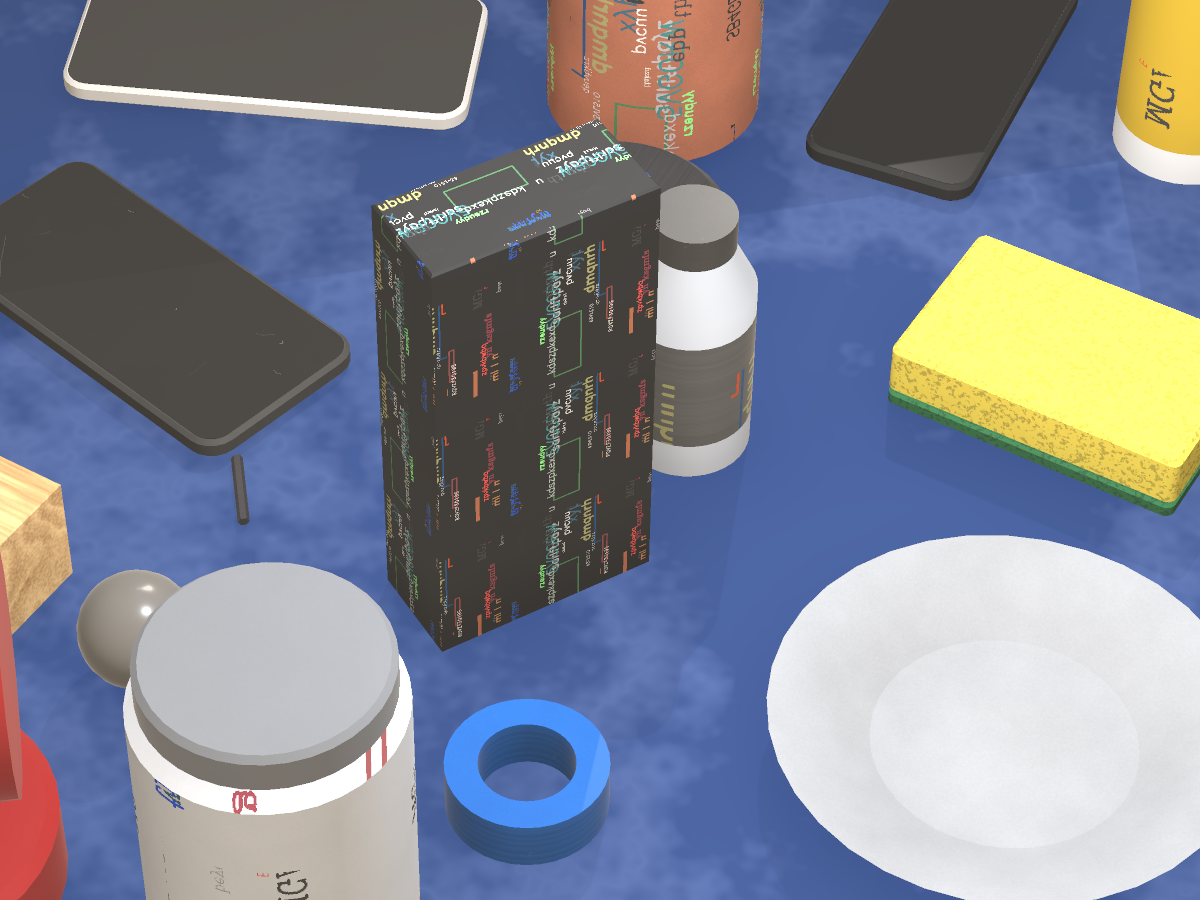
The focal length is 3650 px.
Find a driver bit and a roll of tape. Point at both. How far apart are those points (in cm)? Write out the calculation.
Driver bit: pixel (240, 489), depth ≈ 127.9 cm
Roll of tape: pixel (527, 820), depth ≈ 115.8 cm
Gap across the image ≈ 14.6 cm
Depth gap = 127.9 - 115.8 = 12.1 cm
Distance = √(gap across the image² + depth gap²) = √(14.6² + 12.1²) = 19.0 cm
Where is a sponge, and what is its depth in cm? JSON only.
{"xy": [1059, 373], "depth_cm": 129.1}
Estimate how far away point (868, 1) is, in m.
1.479
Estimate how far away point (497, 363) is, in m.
1.150
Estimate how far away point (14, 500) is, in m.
1.217
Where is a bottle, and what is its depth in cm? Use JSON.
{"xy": [702, 334], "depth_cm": 124.2}
